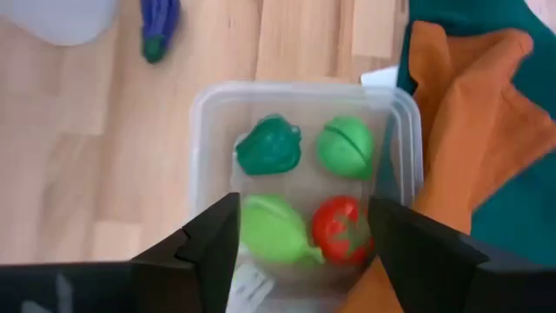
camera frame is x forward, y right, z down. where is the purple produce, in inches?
(9.8, -4.0, -4.7)
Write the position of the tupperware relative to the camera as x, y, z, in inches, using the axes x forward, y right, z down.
(8.3, -2.0, -1.3)
